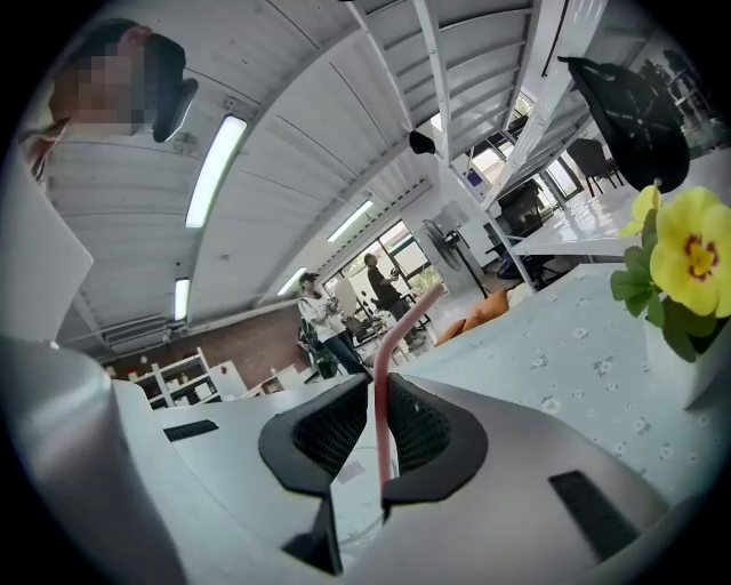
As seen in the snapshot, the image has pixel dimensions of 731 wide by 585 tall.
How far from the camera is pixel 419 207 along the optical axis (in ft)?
13.118

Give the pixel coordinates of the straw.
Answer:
(388, 343)

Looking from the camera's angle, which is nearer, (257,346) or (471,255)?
(471,255)

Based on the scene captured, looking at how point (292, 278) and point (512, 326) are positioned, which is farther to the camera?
point (292, 278)

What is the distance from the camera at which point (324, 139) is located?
5.673 ft

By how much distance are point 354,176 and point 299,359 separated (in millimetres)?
4900

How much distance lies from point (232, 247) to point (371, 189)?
9.269 feet

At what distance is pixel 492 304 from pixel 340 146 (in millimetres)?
2609

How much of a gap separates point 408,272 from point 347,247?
1.806m

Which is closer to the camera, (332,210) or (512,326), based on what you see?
(512,326)

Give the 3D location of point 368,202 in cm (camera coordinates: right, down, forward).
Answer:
(-5.4, -166.1, 300.6)

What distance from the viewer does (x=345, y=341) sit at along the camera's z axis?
200.2 centimetres

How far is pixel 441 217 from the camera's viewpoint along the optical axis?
12.114 ft

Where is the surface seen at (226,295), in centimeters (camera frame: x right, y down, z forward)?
(-338.6, 7.8, 336.4)

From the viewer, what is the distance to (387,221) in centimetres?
436.7

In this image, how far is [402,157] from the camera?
275.1 centimetres

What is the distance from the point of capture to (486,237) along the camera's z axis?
130.06 inches

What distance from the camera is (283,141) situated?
1.453 meters
